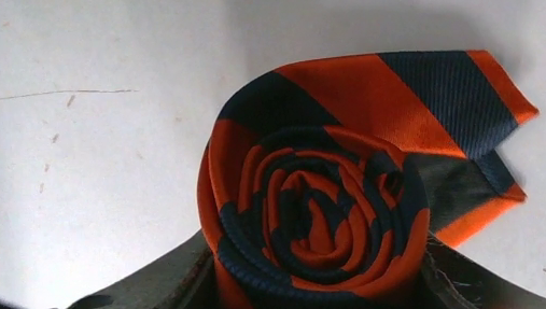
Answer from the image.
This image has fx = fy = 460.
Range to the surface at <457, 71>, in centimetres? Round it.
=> 13 cm
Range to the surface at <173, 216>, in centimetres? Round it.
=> 20 cm
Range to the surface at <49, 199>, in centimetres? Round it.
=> 21 cm
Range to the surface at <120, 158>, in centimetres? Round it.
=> 20 cm
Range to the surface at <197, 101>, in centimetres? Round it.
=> 18 cm
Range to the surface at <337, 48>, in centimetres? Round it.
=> 15 cm
